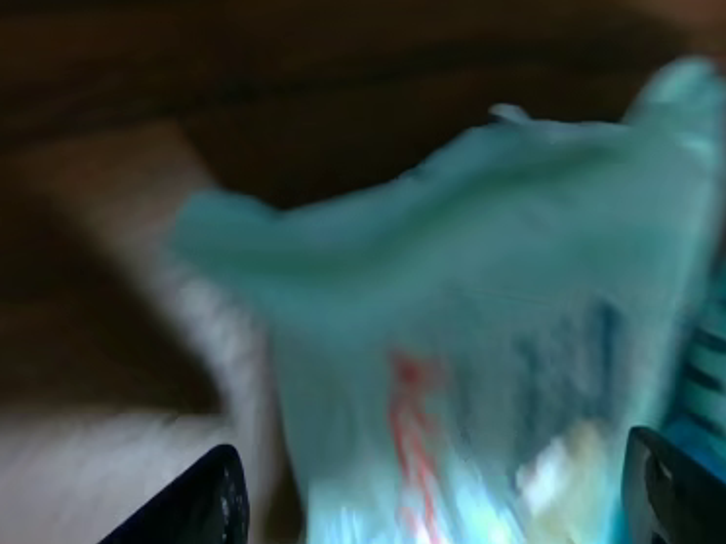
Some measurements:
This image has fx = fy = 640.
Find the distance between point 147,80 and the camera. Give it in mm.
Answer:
87 millimetres.
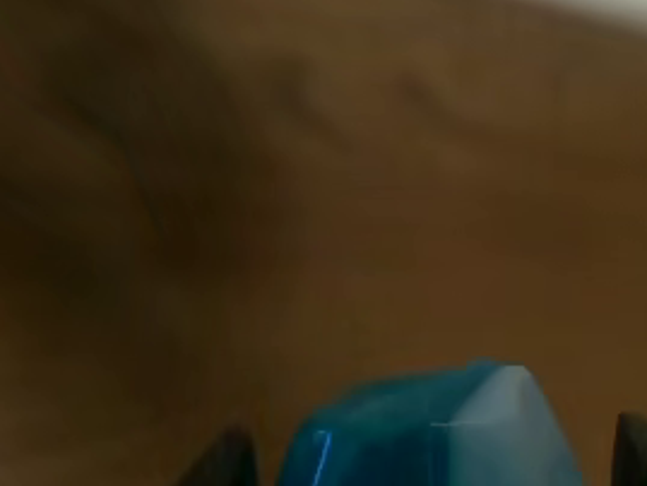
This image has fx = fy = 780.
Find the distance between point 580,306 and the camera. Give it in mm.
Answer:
417 millimetres.
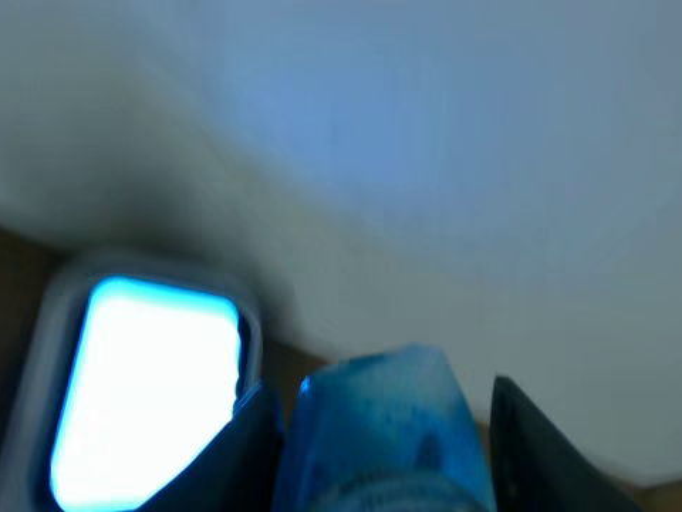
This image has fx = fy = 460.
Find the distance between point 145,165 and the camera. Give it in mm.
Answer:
216 millimetres.
